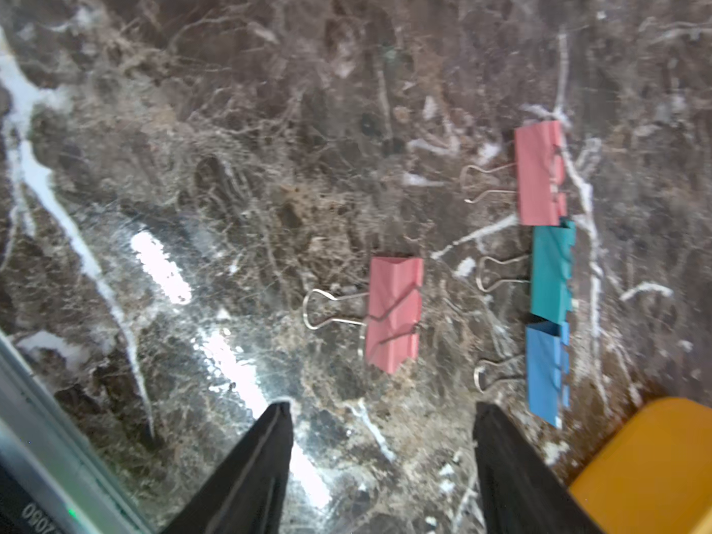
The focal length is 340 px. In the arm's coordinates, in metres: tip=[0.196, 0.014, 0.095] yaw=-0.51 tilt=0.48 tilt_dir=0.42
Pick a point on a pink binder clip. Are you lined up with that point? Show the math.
Pink binder clip: at (392, 295)
Going straight down, the gripper lands at: (335, 318)
Offset right in the picture ≈ 0.024 m
Offset up in the picture ≈ 0.015 m
Picture right, in the arm's axes = (cos(yaw), sin(yaw)) = (cos(-0.51), sin(-0.51)) = (0.873, -0.488)
Picture up, in the arm's axes = (-sin(yaw), cos(yaw)) = (0.488, 0.873)
Move = offset right × picture right + offset up × picture up = 0.024 × (0.873, -0.488) + 0.015 × (0.488, 0.873) = (0.028, 0.001) m
Target = tip + move = (0.196, 0.014) + (0.028, 0.001) = (0.224, 0.015) m
Length of the move = √(0.028² + 0.001²) = 0.028 m
Lined up (within 0.02 m)? 0.028 ≥ 0.02, so no
